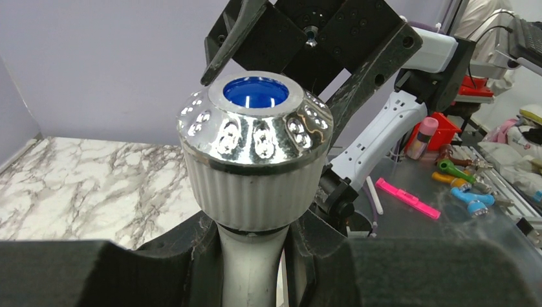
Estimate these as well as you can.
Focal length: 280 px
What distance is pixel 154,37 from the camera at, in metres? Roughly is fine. 0.67
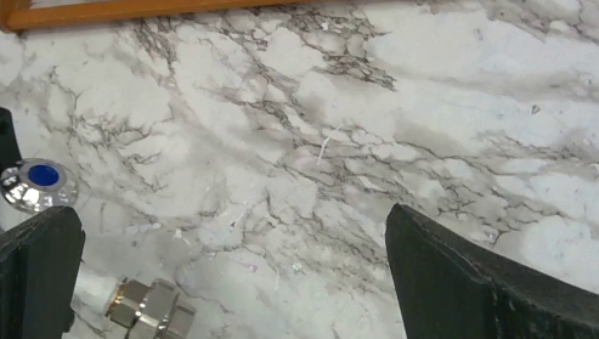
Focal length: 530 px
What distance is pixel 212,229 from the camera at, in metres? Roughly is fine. 0.42
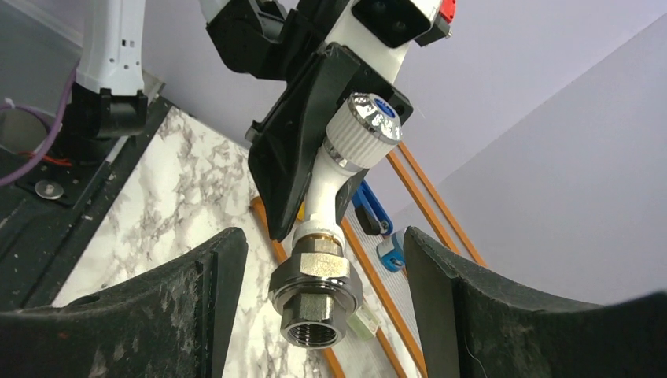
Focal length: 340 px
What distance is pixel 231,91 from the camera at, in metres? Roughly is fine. 0.78
